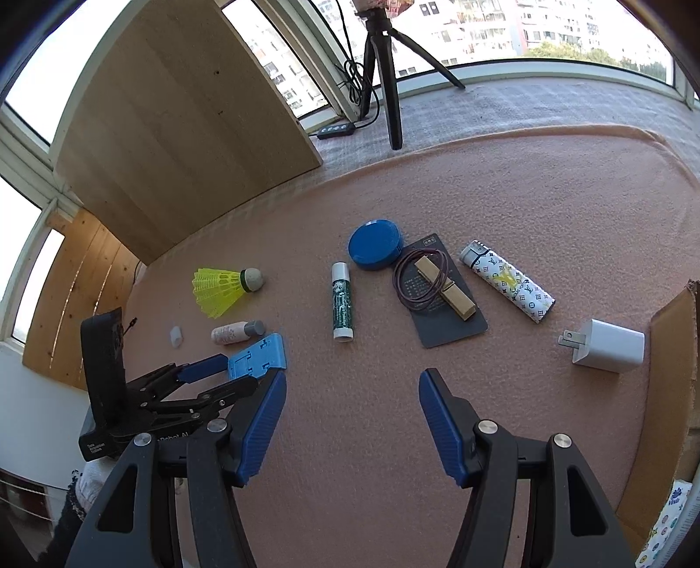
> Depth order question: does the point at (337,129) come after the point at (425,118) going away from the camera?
yes
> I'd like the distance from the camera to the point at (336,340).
approximately 229 millimeters
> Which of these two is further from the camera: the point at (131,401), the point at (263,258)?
the point at (263,258)
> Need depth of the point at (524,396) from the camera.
approximately 146 millimeters
